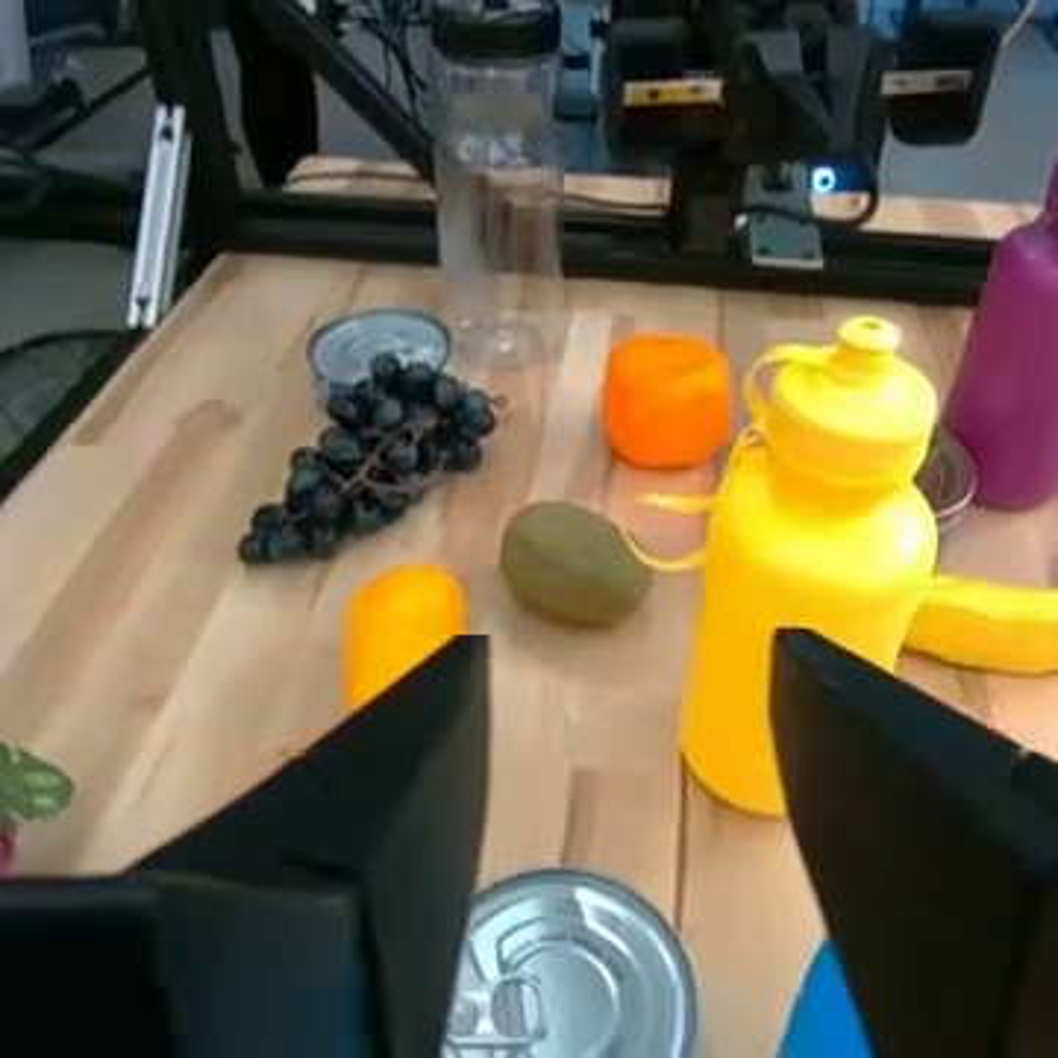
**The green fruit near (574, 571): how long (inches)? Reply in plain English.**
About 2.7 inches, I think.

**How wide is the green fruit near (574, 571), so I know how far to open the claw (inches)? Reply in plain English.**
roughly 1.9 inches

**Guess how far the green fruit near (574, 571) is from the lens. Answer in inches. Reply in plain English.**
Maybe 16.5 inches.

